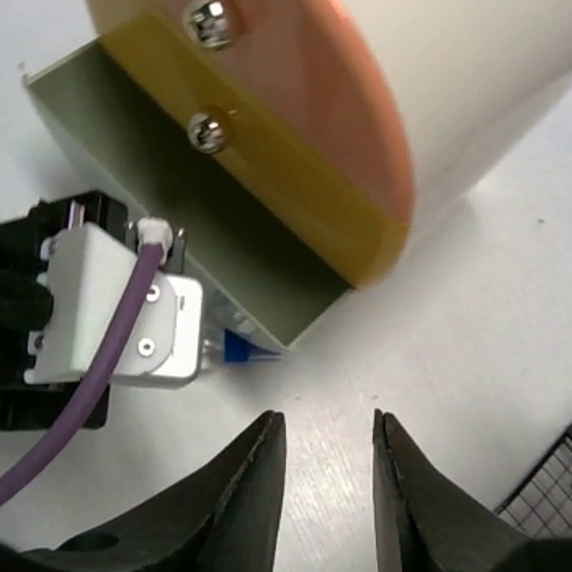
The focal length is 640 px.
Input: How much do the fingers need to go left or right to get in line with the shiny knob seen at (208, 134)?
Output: Left by 69 mm
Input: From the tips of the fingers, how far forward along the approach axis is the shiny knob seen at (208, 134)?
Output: Approximately 209 mm
